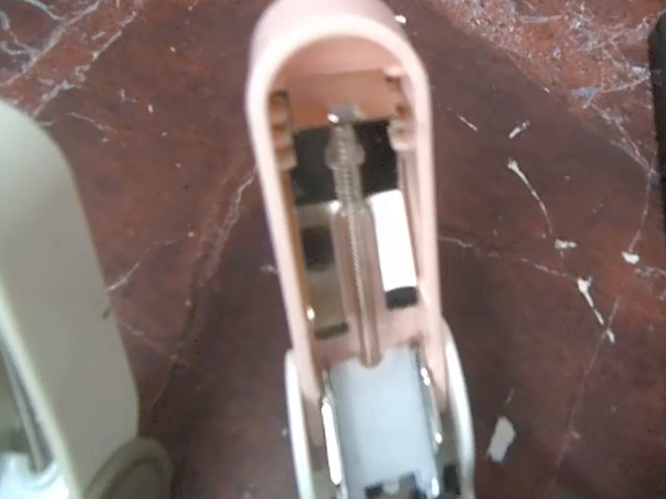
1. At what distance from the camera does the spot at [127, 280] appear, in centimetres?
Maybe 15.4 cm.
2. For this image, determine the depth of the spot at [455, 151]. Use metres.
Roughly 0.148 m from the viewpoint.
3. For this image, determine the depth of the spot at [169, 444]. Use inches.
Somewhere near 5.5 in.
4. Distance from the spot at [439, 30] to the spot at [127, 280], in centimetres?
roughly 8.8 cm
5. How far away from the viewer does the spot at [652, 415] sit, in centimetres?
Around 12.1 cm.
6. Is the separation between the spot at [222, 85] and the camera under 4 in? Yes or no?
no
